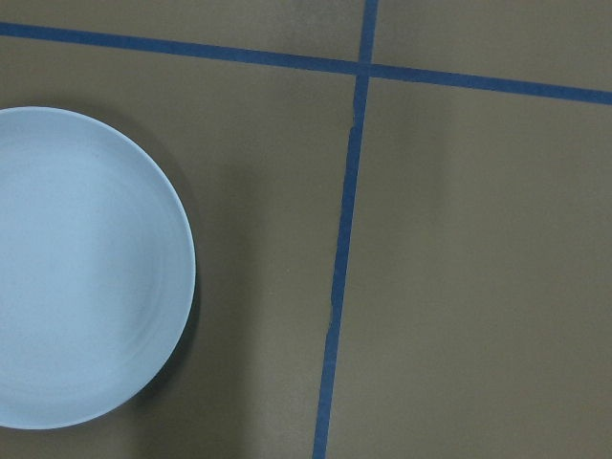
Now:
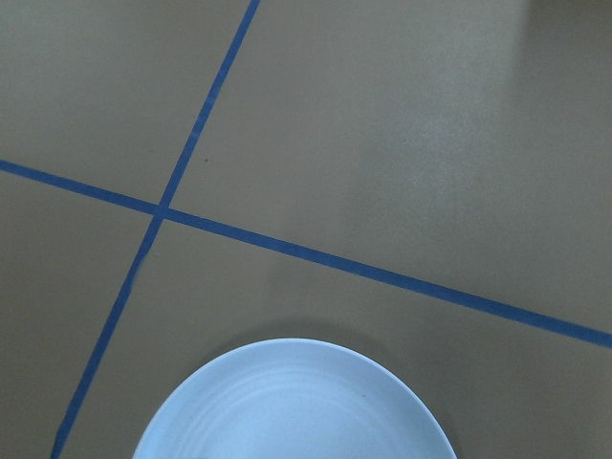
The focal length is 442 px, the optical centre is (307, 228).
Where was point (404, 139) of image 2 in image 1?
out of view
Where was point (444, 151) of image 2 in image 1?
out of view
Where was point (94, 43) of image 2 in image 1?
out of view
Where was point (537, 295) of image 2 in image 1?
[255, 36]
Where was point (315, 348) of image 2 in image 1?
[35, 118]
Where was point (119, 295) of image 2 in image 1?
out of view
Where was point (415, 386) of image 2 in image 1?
[151, 141]
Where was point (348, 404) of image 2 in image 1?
[86, 167]
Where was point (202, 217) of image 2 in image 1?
out of view
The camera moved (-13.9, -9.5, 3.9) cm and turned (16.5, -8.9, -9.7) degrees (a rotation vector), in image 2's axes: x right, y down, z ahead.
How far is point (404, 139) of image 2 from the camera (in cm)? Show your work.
Match in image 1: out of view, so can't triangulate
Depth ≈ 37.7 cm
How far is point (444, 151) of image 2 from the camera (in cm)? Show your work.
Match in image 1: out of view, so can't triangulate
Depth ≈ 36.9 cm
